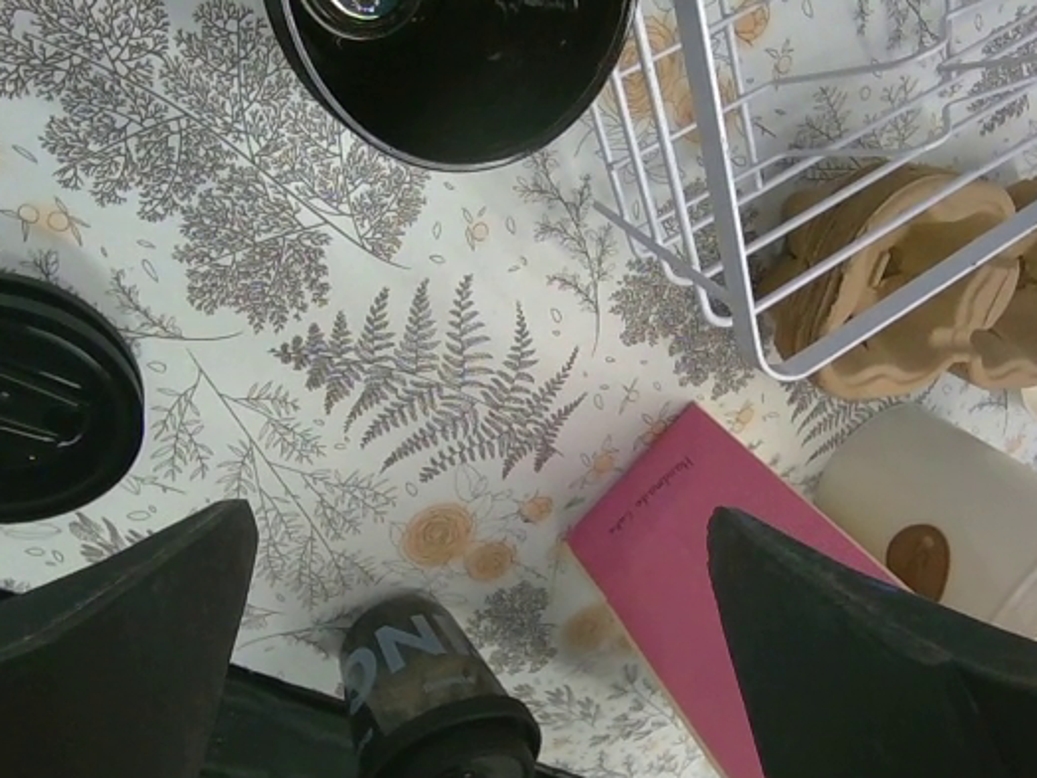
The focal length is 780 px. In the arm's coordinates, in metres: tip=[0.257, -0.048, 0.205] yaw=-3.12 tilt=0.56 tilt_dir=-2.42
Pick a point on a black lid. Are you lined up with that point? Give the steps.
Black lid: pixel (6, 390)
Going straight down, the gripper lands at: (271, 247)
Offset right in the image ~ -0.099 m
Offset up in the image ~ -0.032 m
Image right, in the arm's axes = (cos(yaw), sin(yaw)) = (cos(-3.12), sin(-3.12)) = (-1.000, -0.022)
Image up, in the arm's axes = (-sin(yaw), cos(yaw)) = (0.022, -1.000)
Move = offset right * image right + offset up * image up = -0.099 * (-1.000, -0.022) + (-0.032) * (0.022, -1.000) = (0.098, 0.034) m
Goal = tip + move = (0.257, -0.048) + (0.098, 0.034) = (0.355, -0.014) m
Length of the move = sqrt(0.098**2 + 0.034**2) = 0.104 m
Lined up (within 0.02 m)? 0.104 >= 0.02, so no
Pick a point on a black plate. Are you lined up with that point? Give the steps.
Black plate: pixel (471, 54)
Going straight down, the gripper lands at: (271, 247)
Offset right in the image ~ 0.056 m
Offset up in the image ~ 0.070 m
Image right, in the arm's axes = (cos(yaw), sin(yaw)) = (cos(-3.12), sin(-3.12)) = (-1.000, -0.022)
Image up, in the arm's axes = (-sin(yaw), cos(yaw)) = (0.022, -1.000)
Move = offset right * image right + offset up * image up = 0.056 * (-1.000, -0.022) + 0.070 * (0.022, -1.000) = (-0.054, -0.071) m
Goal = tip + move = (0.257, -0.048) + (-0.054, -0.071) = (0.203, -0.119) m
Length of the move = sqrt((-0.054)**2 + (-0.071)**2) = 0.089 m
Lined up (within 0.02 m)? 0.089 >= 0.02, so no
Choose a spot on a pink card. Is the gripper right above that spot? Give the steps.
Pink card: pixel (640, 543)
Going straight down, the gripper lands at: (271, 247)
Offset right in the image ~ 0.158 m
Offset up in the image ~ -0.163 m
Image right, in the arm's axes = (cos(yaw), sin(yaw)) = (cos(-3.12), sin(-3.12)) = (-1.000, -0.022)
Image up, in the arm's axes = (-sin(yaw), cos(yaw)) = (0.022, -1.000)
Move = offset right * image right + offset up * image up = 0.158 * (-1.000, -0.022) + (-0.163) * (0.022, -1.000) = (-0.162, 0.160) m
Goal = tip + move = (0.257, -0.048) + (-0.162, 0.160) = (0.095, 0.112) m
Length of the move = sqrt((-0.162)**2 + 0.160**2) = 0.228 m
Lined up (within 0.02 m)? 0.228 >= 0.02, so no
